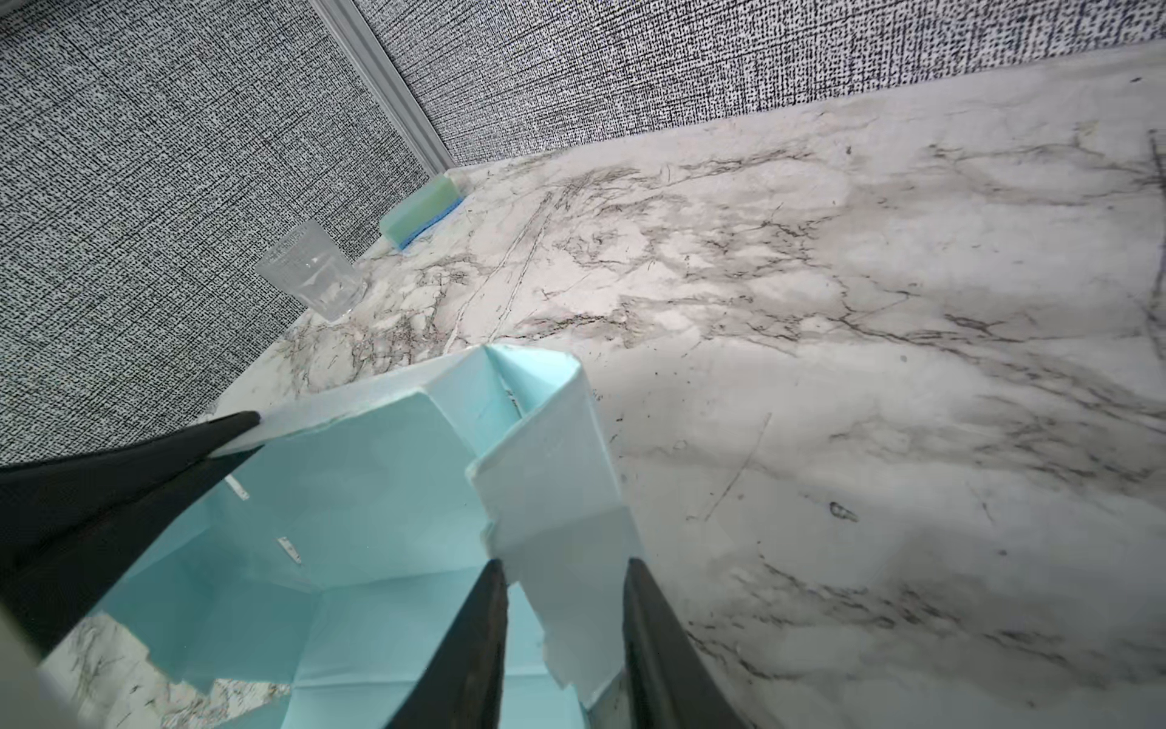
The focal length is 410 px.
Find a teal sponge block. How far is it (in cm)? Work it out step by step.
Position in the image: (427, 206)
Endpoints: (385, 238), (454, 184)
Size in pixels = √((454 − 385)² + (238 − 184)²) = 88 px
True size ≈ 11.0 cm
Distance = focal length × true size ÷ size in pixels = 410 × 11.0 ÷ 88 = 51.2 cm
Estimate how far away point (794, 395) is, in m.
0.18
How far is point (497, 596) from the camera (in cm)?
8.2
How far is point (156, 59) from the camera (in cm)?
49.5
